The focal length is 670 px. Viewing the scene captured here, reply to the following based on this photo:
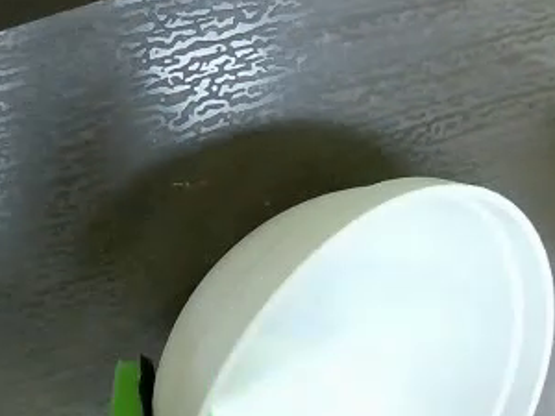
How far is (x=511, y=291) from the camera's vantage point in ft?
0.527

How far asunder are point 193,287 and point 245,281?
62 millimetres

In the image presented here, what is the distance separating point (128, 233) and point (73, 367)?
0.139 feet

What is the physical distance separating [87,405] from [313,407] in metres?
0.065

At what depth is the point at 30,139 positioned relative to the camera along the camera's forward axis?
154 mm

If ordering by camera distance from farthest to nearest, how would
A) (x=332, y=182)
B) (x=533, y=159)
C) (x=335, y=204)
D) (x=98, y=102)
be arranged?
(x=533, y=159) → (x=332, y=182) → (x=98, y=102) → (x=335, y=204)

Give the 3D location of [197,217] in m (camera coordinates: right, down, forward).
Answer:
(-0.021, 0.002, 0.174)

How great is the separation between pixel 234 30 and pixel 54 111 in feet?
0.158

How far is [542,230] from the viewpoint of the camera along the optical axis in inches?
8.50

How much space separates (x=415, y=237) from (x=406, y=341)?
0.032 m

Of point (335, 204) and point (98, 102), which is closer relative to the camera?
point (335, 204)

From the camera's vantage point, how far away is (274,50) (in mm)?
166

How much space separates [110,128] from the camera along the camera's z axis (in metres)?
0.159

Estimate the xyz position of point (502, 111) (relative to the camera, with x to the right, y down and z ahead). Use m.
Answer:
(0.068, -0.028, 0.194)

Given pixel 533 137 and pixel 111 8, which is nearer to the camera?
pixel 111 8

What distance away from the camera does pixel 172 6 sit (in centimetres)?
15.5

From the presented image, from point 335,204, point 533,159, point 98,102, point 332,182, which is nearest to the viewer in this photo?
point 335,204

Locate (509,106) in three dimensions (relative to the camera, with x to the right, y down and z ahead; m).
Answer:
(0.071, -0.030, 0.195)

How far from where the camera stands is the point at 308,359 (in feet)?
0.545

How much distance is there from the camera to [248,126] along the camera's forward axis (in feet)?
0.558

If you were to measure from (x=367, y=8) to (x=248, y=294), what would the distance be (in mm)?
90

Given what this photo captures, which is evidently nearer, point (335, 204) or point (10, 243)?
point (335, 204)

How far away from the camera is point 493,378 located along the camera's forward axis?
171 millimetres
